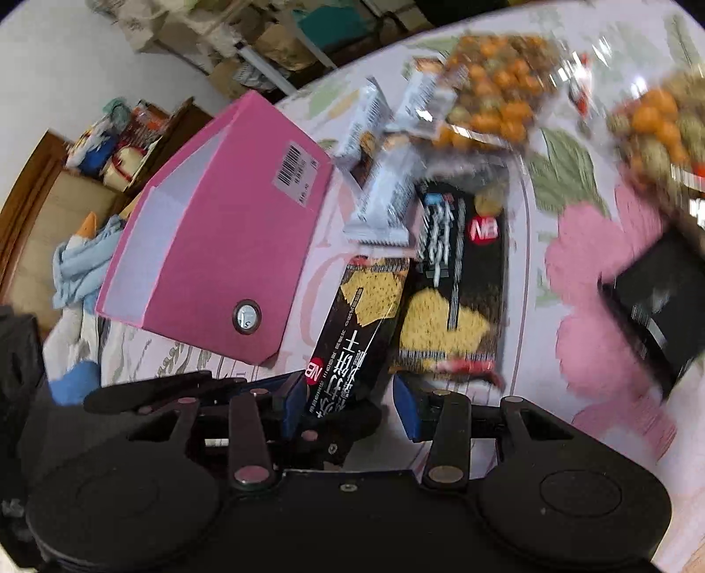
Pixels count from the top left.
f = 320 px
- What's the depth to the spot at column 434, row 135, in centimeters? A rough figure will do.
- 18 centimeters, roughly.
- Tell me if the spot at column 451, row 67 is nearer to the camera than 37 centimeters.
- Yes
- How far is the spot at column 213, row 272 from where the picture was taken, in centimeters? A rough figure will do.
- 20 centimeters or so.
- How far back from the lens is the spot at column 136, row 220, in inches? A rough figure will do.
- Somewhere near 15 inches.
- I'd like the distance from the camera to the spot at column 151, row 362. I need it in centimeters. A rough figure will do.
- Somewhere near 41 centimeters.
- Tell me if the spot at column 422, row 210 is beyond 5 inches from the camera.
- Yes
